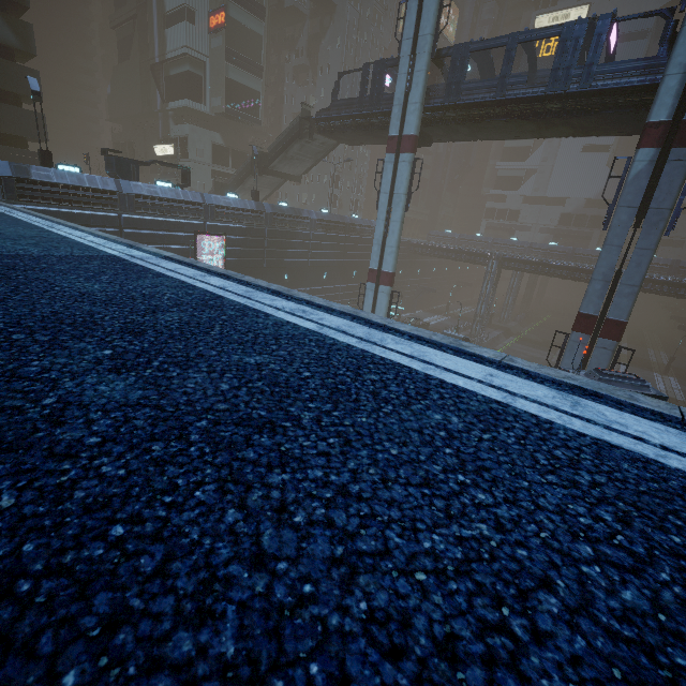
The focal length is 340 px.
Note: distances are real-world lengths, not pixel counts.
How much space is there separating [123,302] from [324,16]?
66.7 metres

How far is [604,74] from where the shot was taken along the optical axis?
56.6 ft

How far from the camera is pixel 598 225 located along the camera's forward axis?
6956cm

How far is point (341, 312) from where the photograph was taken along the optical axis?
13.7 ft

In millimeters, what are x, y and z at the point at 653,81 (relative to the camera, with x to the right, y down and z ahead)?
(14426, -12133, 15945)

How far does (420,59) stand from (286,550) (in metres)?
27.9

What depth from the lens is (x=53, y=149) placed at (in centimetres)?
7388

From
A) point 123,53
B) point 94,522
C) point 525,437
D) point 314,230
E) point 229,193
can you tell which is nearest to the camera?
point 94,522

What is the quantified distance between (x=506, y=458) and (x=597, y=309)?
20827mm

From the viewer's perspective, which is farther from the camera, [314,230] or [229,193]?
[314,230]

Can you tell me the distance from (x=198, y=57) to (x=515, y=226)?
6865 cm

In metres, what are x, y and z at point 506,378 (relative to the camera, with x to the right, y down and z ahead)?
(1.32, 0.29, 2.76)

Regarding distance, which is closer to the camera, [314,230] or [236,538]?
[236,538]

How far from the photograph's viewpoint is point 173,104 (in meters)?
42.9

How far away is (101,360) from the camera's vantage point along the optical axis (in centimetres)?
220

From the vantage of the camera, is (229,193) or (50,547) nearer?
(50,547)

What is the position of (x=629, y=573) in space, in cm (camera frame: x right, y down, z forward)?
(99, 79, 118)

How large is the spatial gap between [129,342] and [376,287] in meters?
24.5

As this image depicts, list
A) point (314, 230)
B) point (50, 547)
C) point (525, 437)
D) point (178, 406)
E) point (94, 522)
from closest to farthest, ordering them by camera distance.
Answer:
point (50, 547) < point (94, 522) < point (178, 406) < point (525, 437) < point (314, 230)

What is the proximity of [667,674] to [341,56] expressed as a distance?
64772 millimetres

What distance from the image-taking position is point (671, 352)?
56.2m

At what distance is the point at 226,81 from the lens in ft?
136

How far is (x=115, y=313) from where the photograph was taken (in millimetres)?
3100
